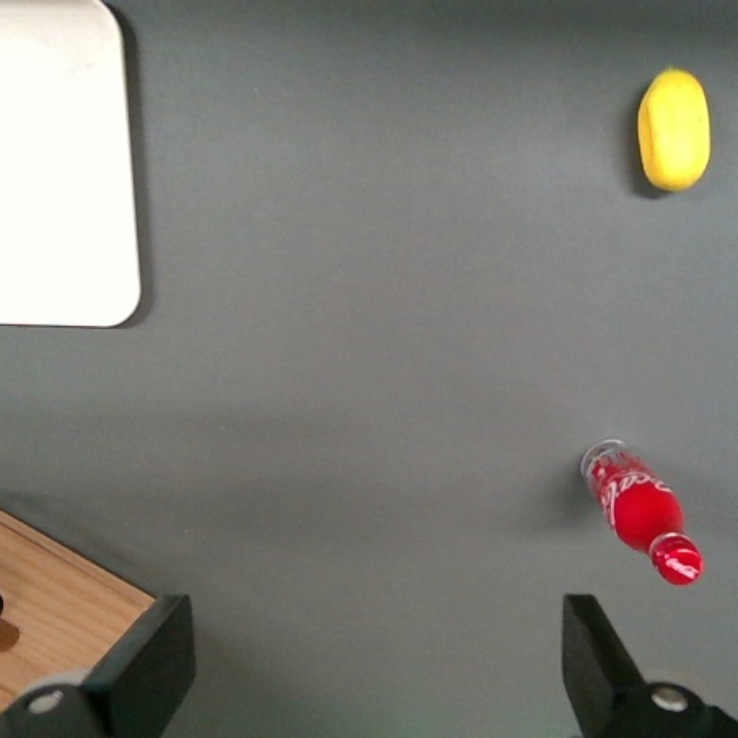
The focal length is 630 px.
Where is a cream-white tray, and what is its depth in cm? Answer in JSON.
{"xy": [4, 162], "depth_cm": 52.0}
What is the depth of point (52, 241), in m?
0.533
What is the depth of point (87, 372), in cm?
56.1
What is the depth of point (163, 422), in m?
0.569
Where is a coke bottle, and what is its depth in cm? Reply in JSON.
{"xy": [642, 513], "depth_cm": 43.1}
